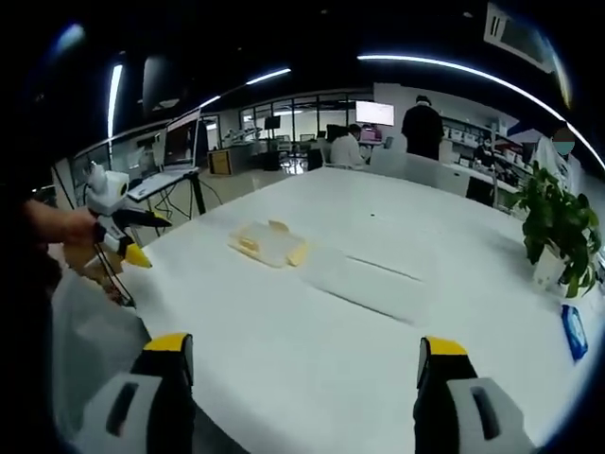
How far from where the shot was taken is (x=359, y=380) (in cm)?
18.5

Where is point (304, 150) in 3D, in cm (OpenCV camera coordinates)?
(2.5, -245.8, 491.9)

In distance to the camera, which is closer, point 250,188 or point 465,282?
point 465,282

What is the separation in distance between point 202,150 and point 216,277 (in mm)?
6333

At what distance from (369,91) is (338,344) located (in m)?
5.867

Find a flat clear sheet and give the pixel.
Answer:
(364, 282)

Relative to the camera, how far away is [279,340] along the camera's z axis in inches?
9.52

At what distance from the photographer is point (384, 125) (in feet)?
8.351

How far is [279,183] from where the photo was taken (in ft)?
2.988

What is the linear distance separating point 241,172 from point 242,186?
4.486 feet

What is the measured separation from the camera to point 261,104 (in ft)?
17.094

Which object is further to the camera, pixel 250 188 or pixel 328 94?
pixel 328 94

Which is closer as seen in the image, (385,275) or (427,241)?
(385,275)

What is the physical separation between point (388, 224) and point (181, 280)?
0.528 meters

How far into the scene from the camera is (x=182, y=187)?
412.2 centimetres

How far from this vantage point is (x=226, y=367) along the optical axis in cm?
20.1

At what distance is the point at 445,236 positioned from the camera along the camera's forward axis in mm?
452

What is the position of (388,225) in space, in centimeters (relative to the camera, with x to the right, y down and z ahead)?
(23.0, -4.7, 50.8)
